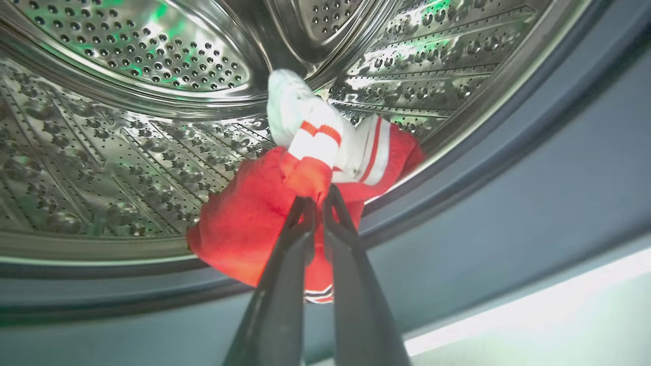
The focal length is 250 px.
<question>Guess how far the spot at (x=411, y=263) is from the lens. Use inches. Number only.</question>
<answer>6.2</answer>
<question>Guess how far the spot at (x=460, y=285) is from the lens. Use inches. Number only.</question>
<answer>5.5</answer>
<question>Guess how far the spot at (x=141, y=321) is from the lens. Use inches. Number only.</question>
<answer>5.1</answer>
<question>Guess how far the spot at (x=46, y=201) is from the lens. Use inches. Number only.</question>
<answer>5.5</answer>
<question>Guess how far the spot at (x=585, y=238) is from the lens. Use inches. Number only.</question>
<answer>4.2</answer>
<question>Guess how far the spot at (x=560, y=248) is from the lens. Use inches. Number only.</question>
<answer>4.5</answer>
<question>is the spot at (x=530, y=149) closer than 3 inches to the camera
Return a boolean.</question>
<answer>False</answer>
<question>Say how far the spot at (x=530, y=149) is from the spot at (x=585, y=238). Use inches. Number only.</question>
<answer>2.0</answer>
